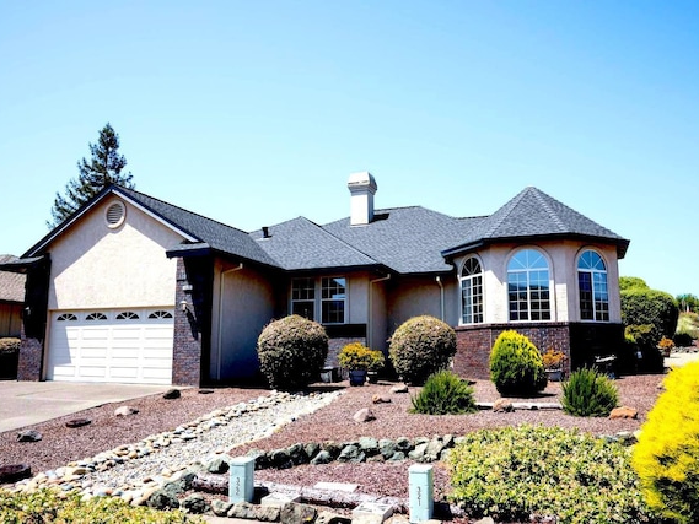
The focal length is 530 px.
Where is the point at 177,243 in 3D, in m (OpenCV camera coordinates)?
(-5.08, -0.54, 15.78)

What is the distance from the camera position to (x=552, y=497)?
4.94 metres

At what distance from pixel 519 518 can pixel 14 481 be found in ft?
22.2

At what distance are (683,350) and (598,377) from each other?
17.8 m

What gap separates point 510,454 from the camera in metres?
5.54

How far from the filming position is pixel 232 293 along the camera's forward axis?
1609 cm

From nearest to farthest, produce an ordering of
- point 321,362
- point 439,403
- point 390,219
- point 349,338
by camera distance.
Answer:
point 439,403
point 321,362
point 349,338
point 390,219

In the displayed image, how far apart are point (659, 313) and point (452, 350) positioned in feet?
41.4

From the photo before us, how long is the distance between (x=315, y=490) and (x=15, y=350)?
57.3 feet

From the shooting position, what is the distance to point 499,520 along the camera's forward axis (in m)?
5.07

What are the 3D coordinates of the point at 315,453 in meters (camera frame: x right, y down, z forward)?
(-0.49, 2.73, 7.55)

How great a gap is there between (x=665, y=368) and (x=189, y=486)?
1445 centimetres

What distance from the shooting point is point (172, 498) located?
612 cm

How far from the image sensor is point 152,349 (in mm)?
15705

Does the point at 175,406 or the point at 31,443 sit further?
the point at 175,406

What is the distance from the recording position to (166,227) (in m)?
16.0

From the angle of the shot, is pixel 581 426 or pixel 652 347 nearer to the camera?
pixel 581 426

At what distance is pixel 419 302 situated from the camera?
18.3m

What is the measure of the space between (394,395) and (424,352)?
2.09m

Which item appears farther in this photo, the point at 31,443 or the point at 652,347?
the point at 652,347

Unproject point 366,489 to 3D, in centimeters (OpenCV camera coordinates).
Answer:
(20, 262, 611)

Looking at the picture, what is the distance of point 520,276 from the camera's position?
15.2 meters

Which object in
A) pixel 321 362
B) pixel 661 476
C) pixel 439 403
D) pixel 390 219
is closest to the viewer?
pixel 661 476
